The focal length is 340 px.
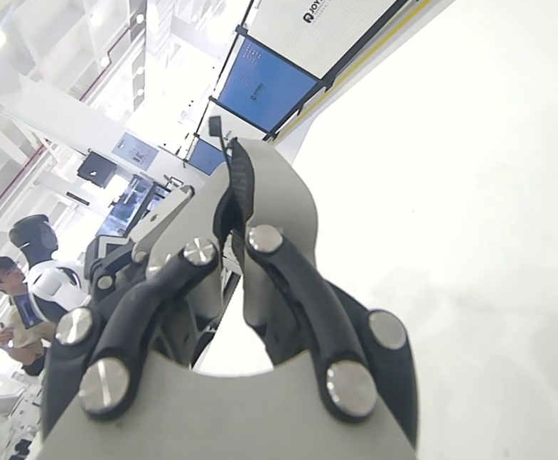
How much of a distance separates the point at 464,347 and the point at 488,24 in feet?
0.96

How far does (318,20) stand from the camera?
2.37 meters

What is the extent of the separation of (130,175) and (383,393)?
5629 mm

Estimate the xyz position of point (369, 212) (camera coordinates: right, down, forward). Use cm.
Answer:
(9.1, -2.2, 34.3)

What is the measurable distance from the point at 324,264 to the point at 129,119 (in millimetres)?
7544

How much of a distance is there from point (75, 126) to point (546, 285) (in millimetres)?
5750

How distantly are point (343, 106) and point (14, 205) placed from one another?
735.2 centimetres

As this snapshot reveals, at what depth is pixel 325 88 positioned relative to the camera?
3.04 metres

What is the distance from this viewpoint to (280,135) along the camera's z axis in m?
3.84

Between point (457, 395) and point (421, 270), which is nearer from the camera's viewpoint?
point (457, 395)

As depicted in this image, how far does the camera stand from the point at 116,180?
534.7cm

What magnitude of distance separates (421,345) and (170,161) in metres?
5.43

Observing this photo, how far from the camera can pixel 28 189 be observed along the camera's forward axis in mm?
5952

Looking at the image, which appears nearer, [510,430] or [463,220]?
[510,430]

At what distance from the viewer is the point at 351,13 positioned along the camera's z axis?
2245 millimetres

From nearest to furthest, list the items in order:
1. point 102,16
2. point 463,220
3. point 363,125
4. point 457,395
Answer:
point 457,395
point 463,220
point 363,125
point 102,16

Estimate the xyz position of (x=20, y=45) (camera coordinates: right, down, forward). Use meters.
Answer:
(-4.413, -3.134, 4.441)

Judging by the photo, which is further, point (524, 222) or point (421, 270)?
point (421, 270)

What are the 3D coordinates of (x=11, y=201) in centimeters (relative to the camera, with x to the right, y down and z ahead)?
(-519.9, -52.6, 559.8)

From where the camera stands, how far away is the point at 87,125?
4595 mm

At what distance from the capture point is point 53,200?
19.873ft

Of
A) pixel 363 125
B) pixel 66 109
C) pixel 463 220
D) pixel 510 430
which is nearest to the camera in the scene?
pixel 510 430

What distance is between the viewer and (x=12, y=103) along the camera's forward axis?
161.16 inches
